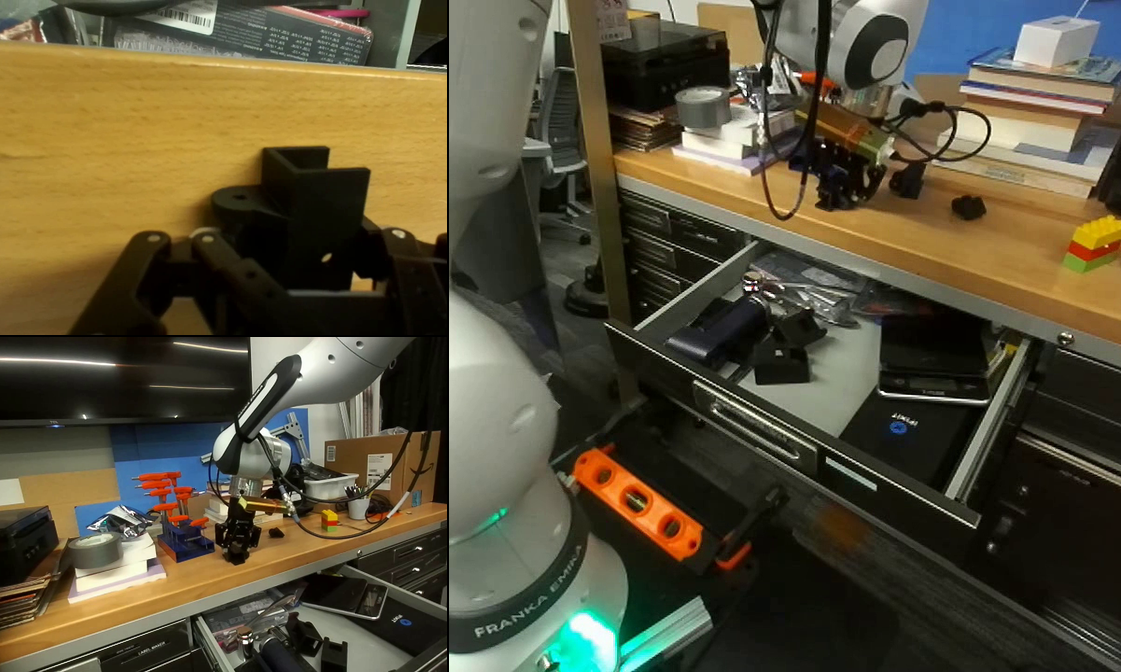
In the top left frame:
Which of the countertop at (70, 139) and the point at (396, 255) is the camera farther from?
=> the countertop at (70, 139)
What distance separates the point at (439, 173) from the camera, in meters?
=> 0.184 m
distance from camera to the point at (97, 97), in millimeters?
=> 130 mm
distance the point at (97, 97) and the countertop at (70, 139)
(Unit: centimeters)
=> 1.9 cm
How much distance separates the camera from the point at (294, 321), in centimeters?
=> 7.4 cm
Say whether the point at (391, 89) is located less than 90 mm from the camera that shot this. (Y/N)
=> N
